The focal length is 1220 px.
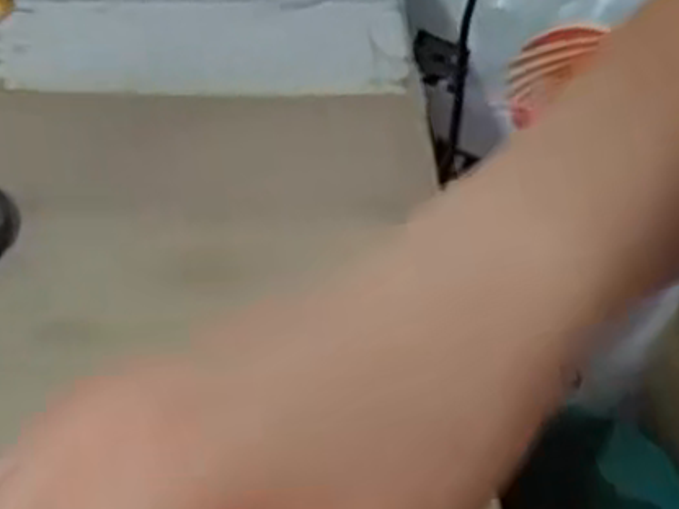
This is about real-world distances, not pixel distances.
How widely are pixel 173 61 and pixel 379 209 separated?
0.189m

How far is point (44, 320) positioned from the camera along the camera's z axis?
42.1 cm

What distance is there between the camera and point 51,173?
19.37 inches

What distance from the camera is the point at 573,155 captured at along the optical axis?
0.873ft

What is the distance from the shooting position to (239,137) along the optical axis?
1.688 feet

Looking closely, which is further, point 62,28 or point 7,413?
point 62,28

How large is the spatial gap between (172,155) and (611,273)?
29.8 centimetres

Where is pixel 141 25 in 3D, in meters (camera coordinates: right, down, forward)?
(-0.100, -0.116, 0.612)

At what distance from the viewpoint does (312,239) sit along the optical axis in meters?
0.466

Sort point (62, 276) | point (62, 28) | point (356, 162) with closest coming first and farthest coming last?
point (62, 276) → point (356, 162) → point (62, 28)

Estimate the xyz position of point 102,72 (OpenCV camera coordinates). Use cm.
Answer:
(-11.8, -9.0, 59.9)

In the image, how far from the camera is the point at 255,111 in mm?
532

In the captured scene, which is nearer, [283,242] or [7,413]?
[7,413]

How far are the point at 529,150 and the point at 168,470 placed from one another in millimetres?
115

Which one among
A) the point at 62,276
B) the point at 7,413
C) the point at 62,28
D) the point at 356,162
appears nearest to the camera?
the point at 7,413

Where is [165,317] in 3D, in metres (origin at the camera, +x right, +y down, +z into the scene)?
(-0.063, 0.023, 0.439)

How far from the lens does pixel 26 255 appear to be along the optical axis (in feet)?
1.479

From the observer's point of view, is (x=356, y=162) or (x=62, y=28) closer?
(x=356, y=162)

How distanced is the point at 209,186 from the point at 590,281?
0.916 ft

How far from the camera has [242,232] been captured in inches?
18.51

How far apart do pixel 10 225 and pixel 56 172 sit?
37 mm

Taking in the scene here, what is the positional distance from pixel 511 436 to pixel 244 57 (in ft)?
1.396

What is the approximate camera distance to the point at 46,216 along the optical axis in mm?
472
